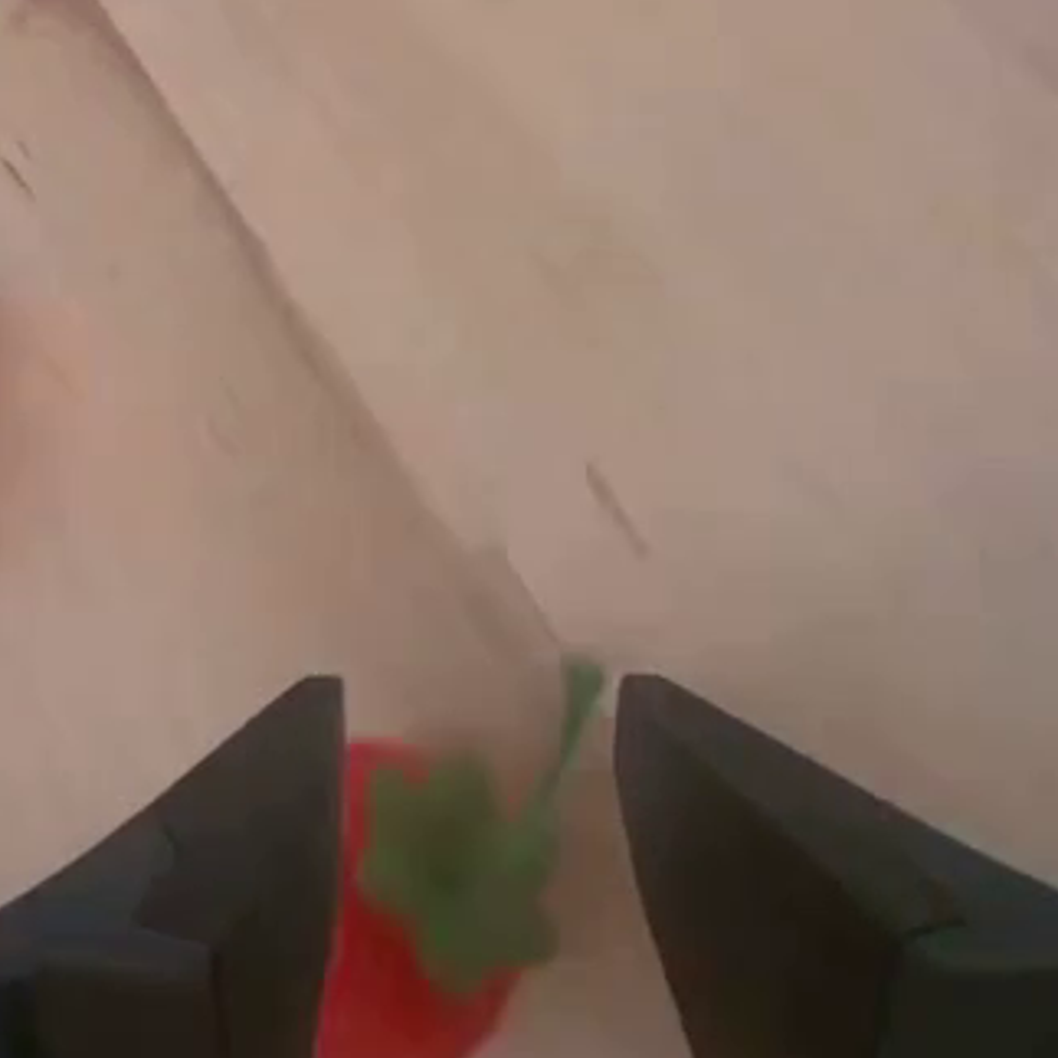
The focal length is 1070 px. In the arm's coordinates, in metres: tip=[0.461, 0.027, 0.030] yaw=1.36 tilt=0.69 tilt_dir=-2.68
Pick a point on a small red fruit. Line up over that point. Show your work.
Small red fruit: at (420, 912)
Going straight down, the gripper lands at: (594, 709)
Gap right in the image ≈ -0.020 m
Gap up in the image ≈ -0.026 m
Image right, in the arm's axes = (cos(yaw), sin(yaw)) = (cos(1.36), sin(1.36)) = (0.209, 0.978)
Image up, in the arm's axes = (-sin(yaw), cos(yaw)) = (-0.978, 0.209)
Move = gap right × image right + gap up × image up = -0.020 × (0.209, 0.978) + (-0.026) × (-0.978, 0.209) = (0.021, -0.025) m
New position = tip + move = (0.461, 0.027) + (0.021, -0.025) = (0.482, 0.002) m
Distance to move = √(0.021² + (-0.025)²) = 0.033 m
Already lined up (within 0.02 m)? 0.033 ≥ 0.02, so no
